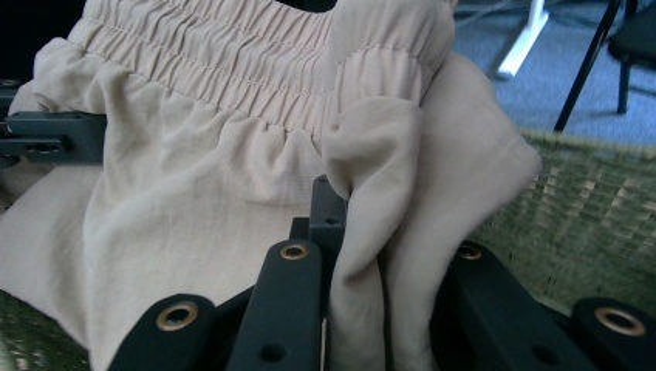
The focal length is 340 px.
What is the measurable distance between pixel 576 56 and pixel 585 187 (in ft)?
4.883

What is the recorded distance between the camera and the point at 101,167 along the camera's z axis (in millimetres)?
161

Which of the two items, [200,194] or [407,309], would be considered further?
[200,194]

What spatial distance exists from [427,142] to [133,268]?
113 mm

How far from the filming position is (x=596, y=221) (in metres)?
0.210

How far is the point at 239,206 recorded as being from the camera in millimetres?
120

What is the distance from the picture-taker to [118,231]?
0.125m

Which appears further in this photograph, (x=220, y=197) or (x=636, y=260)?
(x=636, y=260)

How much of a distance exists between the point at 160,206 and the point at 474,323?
0.112 m

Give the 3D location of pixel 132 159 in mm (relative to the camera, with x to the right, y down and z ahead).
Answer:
(-88, -11, 151)

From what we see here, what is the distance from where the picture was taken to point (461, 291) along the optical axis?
0.207 feet

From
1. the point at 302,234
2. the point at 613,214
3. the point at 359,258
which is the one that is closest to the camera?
the point at 359,258

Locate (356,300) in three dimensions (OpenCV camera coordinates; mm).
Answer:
(6, 23, 66)

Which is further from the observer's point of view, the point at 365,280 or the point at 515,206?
the point at 515,206

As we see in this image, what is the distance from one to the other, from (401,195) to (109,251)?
11.6 centimetres

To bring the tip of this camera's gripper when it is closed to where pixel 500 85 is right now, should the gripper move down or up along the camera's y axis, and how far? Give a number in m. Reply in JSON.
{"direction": "up", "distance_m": 0.402}

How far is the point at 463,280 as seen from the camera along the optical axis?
6.5 cm

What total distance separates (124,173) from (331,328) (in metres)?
0.127

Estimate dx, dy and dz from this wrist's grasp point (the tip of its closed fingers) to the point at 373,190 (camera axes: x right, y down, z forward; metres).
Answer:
(0.000, -0.005, -0.048)

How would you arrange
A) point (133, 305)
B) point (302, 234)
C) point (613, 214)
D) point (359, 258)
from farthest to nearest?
point (613, 214), point (133, 305), point (302, 234), point (359, 258)

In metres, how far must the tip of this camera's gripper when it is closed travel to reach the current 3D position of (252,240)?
0.038

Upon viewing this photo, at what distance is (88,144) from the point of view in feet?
0.501

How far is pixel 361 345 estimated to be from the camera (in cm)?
6.5

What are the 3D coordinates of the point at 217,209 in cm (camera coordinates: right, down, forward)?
(-4.0, 0.9, 12.2)

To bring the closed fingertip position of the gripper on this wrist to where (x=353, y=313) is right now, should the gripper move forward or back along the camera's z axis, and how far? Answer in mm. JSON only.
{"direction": "back", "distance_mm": 47}

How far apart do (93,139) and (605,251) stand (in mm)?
310

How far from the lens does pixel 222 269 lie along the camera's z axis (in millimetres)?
114
